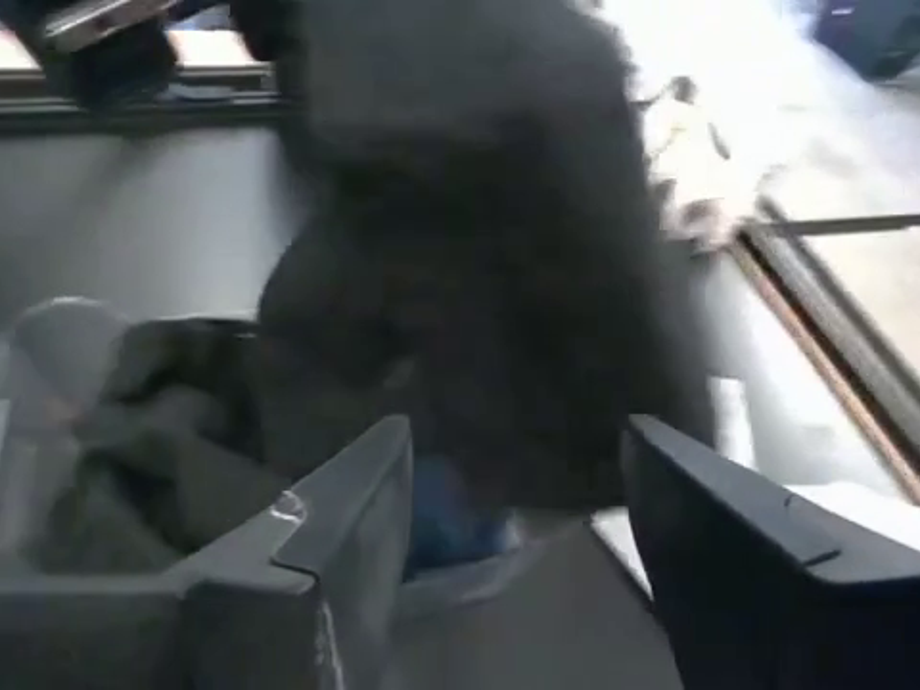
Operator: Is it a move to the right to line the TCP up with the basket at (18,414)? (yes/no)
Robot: No
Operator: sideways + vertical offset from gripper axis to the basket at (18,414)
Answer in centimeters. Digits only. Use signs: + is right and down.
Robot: -21.7, 7.5
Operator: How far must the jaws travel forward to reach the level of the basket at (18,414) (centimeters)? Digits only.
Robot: 15.4
